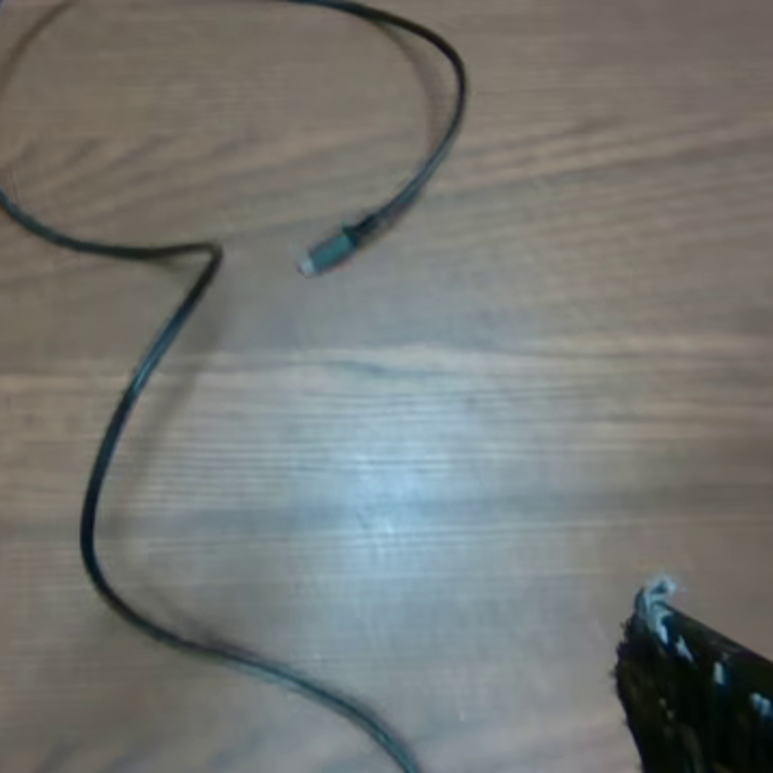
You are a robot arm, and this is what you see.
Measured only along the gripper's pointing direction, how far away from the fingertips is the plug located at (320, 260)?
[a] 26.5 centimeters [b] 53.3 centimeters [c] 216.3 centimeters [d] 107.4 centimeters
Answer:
a
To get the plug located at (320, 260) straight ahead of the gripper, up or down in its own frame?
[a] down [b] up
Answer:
a
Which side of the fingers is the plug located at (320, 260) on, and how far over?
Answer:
Right: 1.5 centimeters
